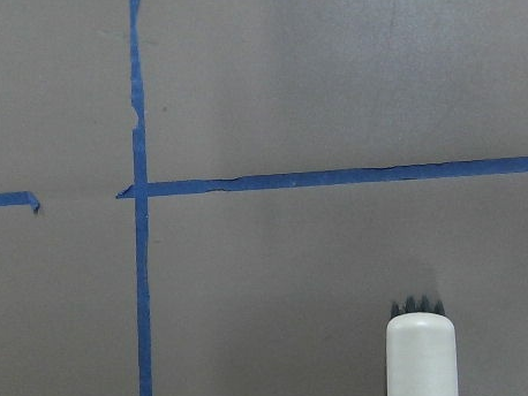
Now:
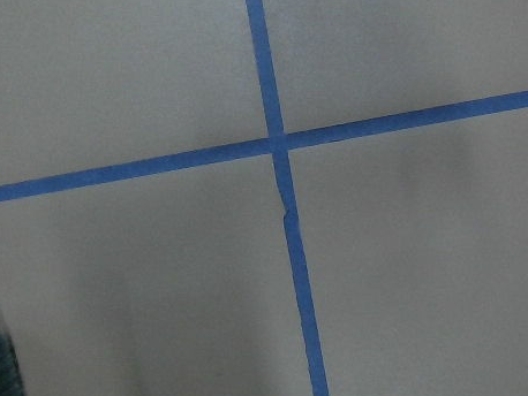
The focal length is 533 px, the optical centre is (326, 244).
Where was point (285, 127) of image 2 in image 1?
out of view
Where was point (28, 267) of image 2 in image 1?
[468, 243]
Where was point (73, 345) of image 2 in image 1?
[503, 324]
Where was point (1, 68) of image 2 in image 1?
[469, 52]
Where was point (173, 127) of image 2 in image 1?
out of view
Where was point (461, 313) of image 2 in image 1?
out of view
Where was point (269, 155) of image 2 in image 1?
out of view
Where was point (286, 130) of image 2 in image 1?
out of view
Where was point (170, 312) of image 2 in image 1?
out of view
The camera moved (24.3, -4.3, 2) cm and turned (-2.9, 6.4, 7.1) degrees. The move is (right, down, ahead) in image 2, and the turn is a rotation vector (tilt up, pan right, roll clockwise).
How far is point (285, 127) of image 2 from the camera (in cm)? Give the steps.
In image 1: out of view, so can't triangulate
Depth ≈ 33.2 cm
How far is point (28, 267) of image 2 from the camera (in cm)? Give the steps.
In image 1: (468, 243)
Lens distortion: small
Without the rotation = (468, 243) rotated by (2.9, -6.4, -7.1) degrees = (403, 203)
Disparity in x = 403 − 28 = 375 px
Pixels from centre = 403 − 326 = 77 px
Depth = (focal length × move right − pixels from centre × move ahead) / disparity = (533 × 24.3 − 77 × 2) / 375 = (12951.9 − 154) / 375 = 12797.9 / 375 = 34.1 cm
